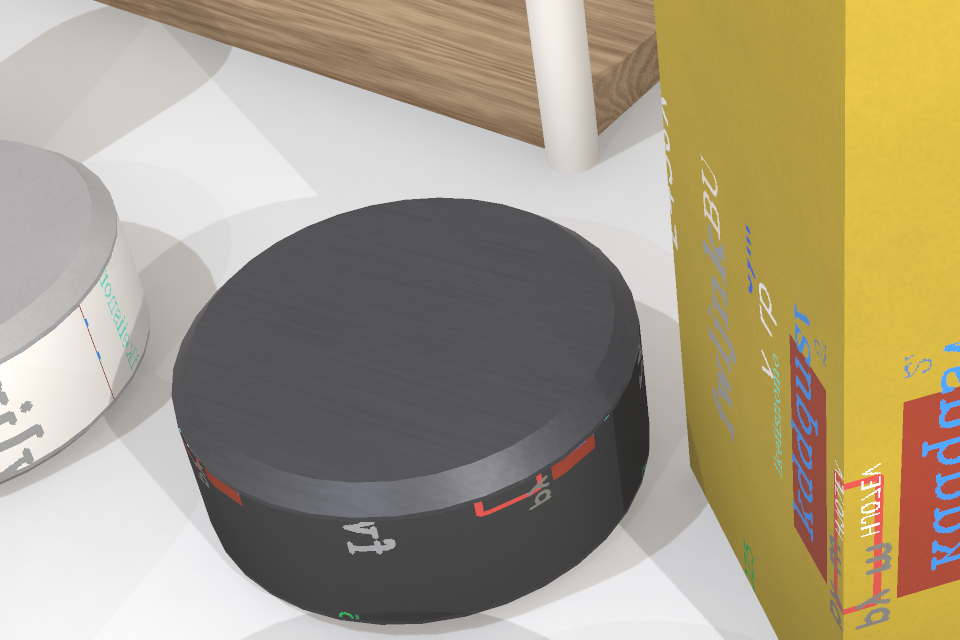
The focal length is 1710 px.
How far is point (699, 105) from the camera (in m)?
0.245
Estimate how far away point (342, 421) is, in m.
0.289
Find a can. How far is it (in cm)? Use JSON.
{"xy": [416, 409], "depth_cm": 28.9}
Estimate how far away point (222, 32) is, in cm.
45.9
